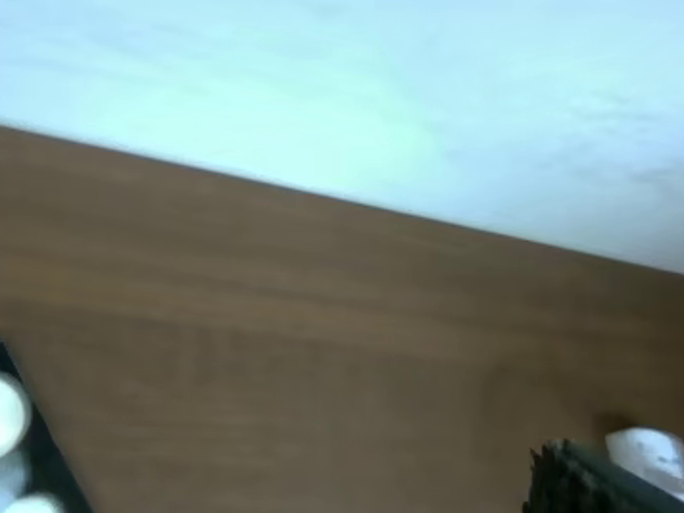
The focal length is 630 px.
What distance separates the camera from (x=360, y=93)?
484 millimetres

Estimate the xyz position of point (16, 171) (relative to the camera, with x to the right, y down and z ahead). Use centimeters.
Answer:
(-26.0, -6.8, 46.6)

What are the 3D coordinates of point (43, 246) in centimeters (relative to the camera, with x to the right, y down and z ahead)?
(-22.8, -0.7, 45.0)

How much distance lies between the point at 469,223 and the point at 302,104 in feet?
0.88

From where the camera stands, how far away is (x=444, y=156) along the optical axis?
0.57 meters

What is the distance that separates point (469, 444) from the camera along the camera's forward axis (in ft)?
1.84

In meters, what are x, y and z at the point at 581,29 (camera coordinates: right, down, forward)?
(0.162, -0.156, 0.451)

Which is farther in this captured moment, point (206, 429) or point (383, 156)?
point (383, 156)

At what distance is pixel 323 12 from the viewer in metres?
0.41

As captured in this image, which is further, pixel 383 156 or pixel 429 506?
pixel 383 156

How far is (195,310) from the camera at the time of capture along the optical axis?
1.603 ft

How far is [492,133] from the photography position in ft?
1.79

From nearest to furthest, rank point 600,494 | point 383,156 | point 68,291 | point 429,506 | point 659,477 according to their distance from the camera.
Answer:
1. point 600,494
2. point 68,291
3. point 429,506
4. point 383,156
5. point 659,477

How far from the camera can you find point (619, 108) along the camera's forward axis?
53.3 cm

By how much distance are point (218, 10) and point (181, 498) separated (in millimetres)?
331

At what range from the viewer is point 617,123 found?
0.55 metres

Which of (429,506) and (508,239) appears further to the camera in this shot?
(508,239)

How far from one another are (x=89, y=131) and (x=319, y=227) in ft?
0.73

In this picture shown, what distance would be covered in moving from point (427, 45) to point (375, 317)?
241mm

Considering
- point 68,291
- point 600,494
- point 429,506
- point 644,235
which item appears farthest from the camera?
point 644,235

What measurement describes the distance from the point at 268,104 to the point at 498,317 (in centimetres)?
32.1

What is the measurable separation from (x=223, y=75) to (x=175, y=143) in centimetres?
9.3

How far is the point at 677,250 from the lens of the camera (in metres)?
0.78
